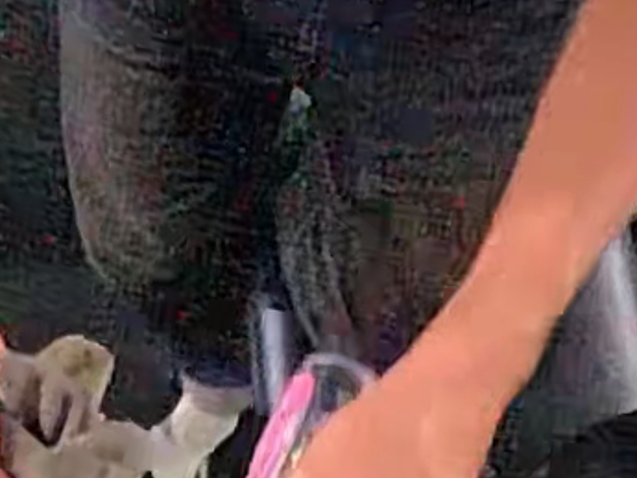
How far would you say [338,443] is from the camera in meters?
0.39

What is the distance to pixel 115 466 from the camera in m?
0.58

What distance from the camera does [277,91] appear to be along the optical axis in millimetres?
758

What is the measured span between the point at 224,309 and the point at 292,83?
25.3 centimetres

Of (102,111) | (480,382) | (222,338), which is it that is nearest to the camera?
(480,382)

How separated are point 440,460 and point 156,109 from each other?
18.14 inches

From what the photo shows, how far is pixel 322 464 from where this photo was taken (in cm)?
38.5

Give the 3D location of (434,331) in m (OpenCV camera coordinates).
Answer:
(0.041, 0.032, 0.411)

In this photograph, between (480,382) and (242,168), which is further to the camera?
(242,168)

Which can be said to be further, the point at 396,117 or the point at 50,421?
the point at 396,117

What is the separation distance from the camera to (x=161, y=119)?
0.79m

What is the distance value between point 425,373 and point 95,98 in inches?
18.13

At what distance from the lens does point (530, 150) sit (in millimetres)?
441

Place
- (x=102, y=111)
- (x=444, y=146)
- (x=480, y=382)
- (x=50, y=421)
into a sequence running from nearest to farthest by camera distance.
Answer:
(x=480, y=382), (x=50, y=421), (x=444, y=146), (x=102, y=111)

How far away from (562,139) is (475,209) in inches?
11.03

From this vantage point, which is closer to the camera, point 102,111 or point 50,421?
point 50,421

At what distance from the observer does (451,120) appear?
709 mm

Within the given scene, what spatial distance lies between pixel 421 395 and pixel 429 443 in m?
0.02

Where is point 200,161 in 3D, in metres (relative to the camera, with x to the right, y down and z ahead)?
(-0.081, -0.053, 0.800)

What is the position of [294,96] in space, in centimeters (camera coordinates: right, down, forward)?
(-1.6, -8.9, 74.3)

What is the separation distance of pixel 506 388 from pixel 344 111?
0.35m

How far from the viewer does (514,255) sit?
0.42 meters

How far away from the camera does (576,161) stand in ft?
1.40
